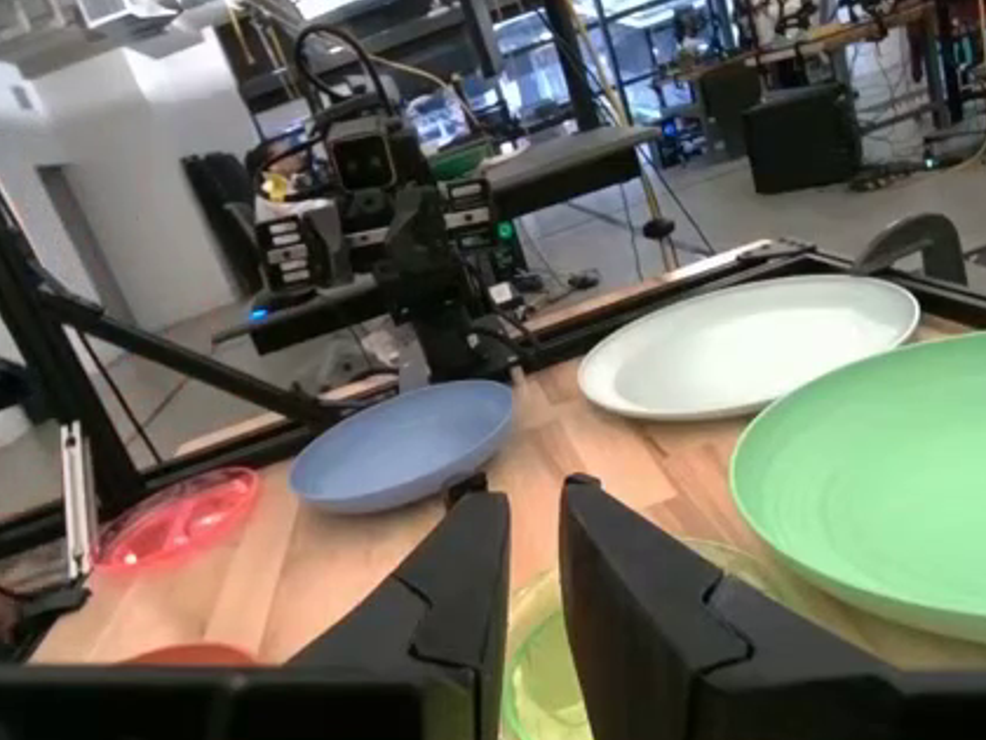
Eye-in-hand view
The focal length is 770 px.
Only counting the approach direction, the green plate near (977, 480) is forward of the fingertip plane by 0.244 meters.
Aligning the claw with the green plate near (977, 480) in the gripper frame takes 0.246 meters to the right and 0.129 meters down.
